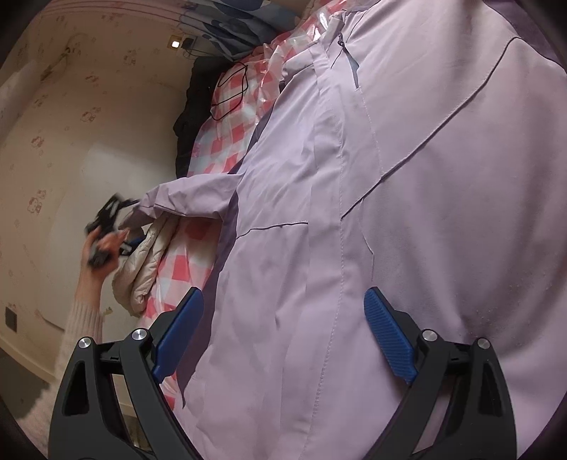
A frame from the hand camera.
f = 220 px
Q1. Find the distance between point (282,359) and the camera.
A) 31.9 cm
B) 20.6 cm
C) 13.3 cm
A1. C

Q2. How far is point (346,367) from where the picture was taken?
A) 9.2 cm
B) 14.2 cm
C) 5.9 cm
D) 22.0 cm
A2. A

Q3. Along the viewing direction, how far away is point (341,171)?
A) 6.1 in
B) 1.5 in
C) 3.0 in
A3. A

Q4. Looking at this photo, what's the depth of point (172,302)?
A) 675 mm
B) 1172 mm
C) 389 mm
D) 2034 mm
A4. C

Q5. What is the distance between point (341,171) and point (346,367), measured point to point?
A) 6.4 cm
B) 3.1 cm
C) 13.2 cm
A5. C

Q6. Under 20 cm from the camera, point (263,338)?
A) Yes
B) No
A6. A

